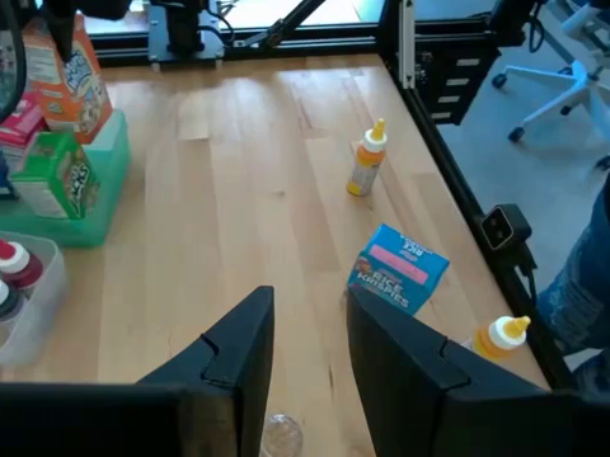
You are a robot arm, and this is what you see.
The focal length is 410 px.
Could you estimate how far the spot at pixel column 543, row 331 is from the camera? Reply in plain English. About 49.3 centimetres from the camera.
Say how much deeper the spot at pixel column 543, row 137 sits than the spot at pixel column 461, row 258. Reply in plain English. About 145.8 centimetres.
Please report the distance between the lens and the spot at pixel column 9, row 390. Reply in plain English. I'd say 3.3 centimetres.
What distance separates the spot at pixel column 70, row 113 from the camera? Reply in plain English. Somewhere near 41.4 centimetres.
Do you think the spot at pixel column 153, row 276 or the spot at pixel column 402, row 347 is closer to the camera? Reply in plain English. Closer: the spot at pixel column 402, row 347
